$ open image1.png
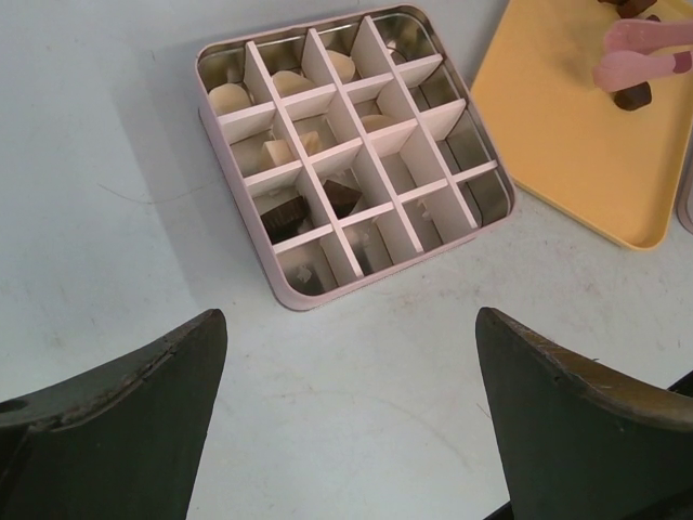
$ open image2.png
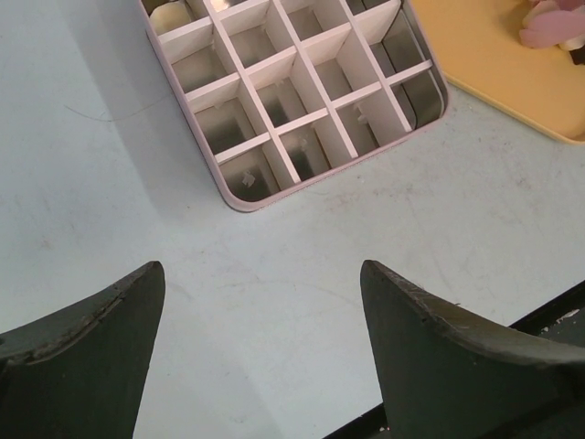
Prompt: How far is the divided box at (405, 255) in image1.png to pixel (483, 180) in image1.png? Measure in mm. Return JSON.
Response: {"answer_mm": 91}

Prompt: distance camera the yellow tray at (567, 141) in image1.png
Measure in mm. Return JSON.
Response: {"answer_mm": 427}

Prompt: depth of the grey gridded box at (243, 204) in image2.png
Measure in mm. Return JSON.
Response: {"answer_mm": 264}

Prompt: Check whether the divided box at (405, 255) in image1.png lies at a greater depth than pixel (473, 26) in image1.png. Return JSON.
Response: {"answer": false}

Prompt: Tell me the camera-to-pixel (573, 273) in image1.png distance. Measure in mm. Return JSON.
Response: {"answer_mm": 398}

